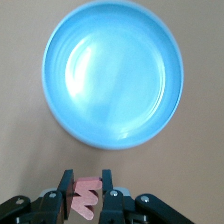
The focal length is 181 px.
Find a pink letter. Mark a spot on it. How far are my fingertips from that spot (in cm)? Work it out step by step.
Where the fingertips would meet: pixel (87, 178), depth ≈ 16.4 cm
Pink letter: pixel (84, 198), depth ≈ 15.3 cm
Forward = object depth - fingertip depth = 15.3 - 16.4 = -1.1 cm
Right of the fingertips ≈ -0.2 cm
Down from the fingertips ≈ 1.3 cm
Distance = √(forward² + right² + down²) = √((-1.1)² + (-0.2)² + 1.3²) = 1.7 cm
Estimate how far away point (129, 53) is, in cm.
26.9
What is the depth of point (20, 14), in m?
0.24
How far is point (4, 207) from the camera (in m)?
0.10
